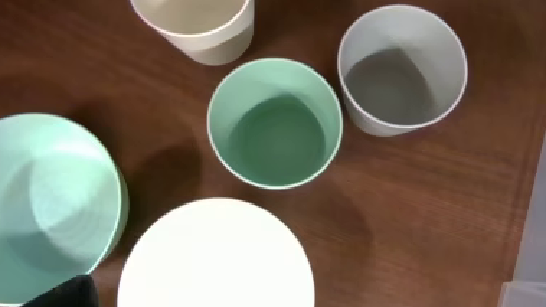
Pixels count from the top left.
If a crop mistakenly cut the green bowl at pixel (28,205) out of the photo, which half was kept, left or right?
Answer: right
Assuming grippers parked at each side edge of the image and the closer one picks things up, will the left gripper pick up the green bowl at pixel (28,205)?
Answer: yes
